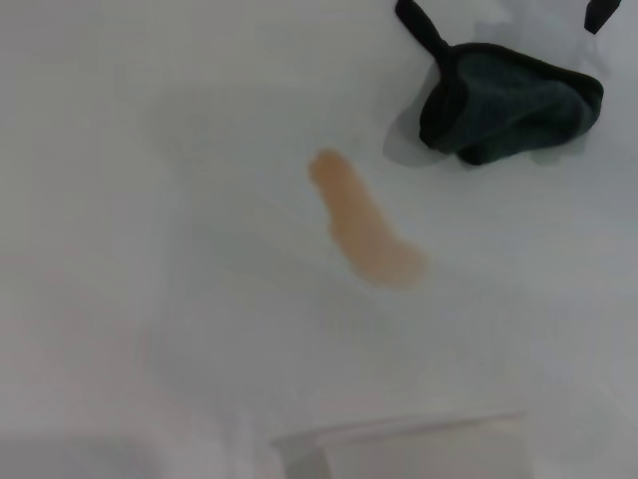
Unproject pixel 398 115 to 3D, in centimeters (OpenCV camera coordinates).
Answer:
(4.7, -6.9, 33.0)

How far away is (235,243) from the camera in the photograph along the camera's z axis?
0.27 m

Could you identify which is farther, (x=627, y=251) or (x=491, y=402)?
(x=627, y=251)

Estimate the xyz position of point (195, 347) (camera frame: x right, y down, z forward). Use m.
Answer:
(-0.046, 0.042, 0.240)

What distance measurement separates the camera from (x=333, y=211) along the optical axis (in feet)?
0.95

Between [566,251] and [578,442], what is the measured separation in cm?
9.8

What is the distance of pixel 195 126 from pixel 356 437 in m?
0.16

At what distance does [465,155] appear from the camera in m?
0.32

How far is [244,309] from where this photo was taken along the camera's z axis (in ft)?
0.83

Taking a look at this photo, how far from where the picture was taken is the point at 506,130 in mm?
312

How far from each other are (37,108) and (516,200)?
239mm

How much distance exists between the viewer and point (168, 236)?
25.9 centimetres

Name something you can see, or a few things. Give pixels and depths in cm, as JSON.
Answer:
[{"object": "rag", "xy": [510, 104], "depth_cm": 30.5}]

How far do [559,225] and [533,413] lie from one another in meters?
0.11

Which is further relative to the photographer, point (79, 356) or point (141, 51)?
point (141, 51)

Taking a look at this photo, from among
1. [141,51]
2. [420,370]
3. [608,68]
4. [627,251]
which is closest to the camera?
[420,370]

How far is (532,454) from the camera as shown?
0.26 m

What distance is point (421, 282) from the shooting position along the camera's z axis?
284mm
